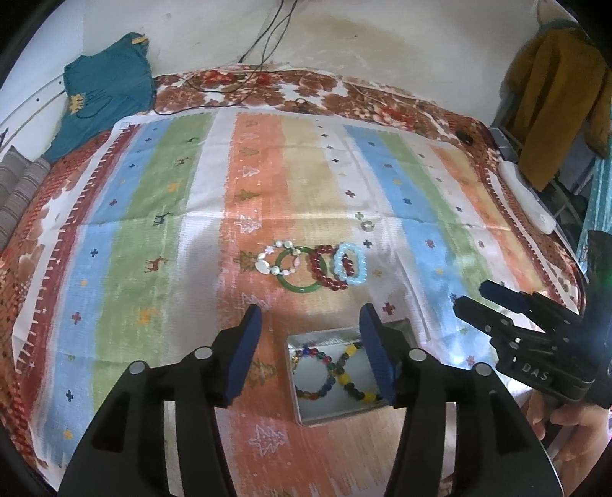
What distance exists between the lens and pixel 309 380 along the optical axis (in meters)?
0.244

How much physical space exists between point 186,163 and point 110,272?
26.4 centimetres

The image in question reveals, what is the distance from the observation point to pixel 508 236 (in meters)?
0.531

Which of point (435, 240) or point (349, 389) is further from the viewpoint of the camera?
point (435, 240)

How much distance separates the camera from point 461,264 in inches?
16.00

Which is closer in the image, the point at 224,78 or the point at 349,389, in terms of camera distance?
the point at 349,389

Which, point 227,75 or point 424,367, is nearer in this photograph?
point 424,367

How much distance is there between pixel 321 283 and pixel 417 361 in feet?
0.852

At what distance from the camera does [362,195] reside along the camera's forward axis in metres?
0.448

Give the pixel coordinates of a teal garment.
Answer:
(103, 99)

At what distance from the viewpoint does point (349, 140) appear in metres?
0.581

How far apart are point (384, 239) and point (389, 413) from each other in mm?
278

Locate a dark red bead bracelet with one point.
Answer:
(323,270)

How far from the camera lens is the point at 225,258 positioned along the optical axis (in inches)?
12.35

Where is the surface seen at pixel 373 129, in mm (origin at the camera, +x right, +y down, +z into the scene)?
(205, -402, 672)

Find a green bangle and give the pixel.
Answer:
(300,289)

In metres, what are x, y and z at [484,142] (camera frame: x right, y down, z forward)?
(0.840, -0.532, 0.811)

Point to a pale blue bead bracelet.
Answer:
(350,264)

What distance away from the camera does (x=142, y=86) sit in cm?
49.9

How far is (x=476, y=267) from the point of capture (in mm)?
415

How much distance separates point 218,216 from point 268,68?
0.758m

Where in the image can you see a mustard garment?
[559, 99]

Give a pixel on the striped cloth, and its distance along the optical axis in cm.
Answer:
(161, 214), 32.7 cm
